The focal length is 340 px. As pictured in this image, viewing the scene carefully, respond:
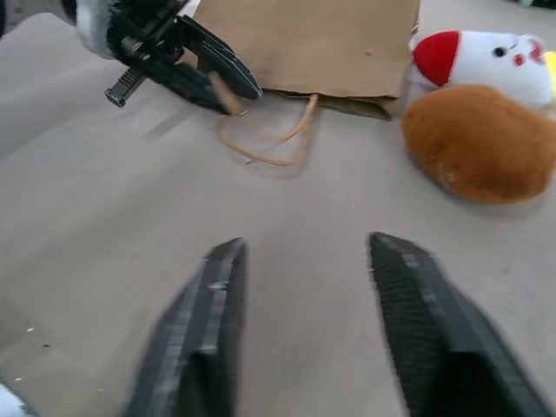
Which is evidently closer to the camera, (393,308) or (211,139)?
(393,308)

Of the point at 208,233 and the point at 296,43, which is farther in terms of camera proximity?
the point at 296,43

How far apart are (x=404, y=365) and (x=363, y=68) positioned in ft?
0.900

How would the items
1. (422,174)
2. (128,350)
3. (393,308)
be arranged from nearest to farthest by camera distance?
(393,308) → (128,350) → (422,174)

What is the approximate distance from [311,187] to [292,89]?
10.7cm

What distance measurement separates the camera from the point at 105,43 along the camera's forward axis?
244 millimetres

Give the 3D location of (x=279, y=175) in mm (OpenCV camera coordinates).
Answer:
(4, -23, 238)

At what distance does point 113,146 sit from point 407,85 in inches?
10.14

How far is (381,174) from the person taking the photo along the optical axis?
236 mm

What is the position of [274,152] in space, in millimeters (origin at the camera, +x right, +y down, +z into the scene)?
(1, -41, 253)

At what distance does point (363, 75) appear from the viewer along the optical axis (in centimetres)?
29.2

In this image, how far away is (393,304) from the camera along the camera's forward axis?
0.269 ft

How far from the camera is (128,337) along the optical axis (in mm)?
169

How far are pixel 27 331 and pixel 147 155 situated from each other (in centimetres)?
13.5

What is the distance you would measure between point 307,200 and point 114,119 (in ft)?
0.595

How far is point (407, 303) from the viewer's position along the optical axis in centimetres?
7.4

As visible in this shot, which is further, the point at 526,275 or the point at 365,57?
the point at 365,57

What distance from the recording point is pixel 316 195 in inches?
8.87

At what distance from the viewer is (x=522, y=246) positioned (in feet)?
0.641

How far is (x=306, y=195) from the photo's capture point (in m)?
0.225

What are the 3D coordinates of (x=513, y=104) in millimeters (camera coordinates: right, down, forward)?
(150, -65, 210)

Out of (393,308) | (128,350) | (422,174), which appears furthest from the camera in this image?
(422,174)

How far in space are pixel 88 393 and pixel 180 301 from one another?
127 millimetres
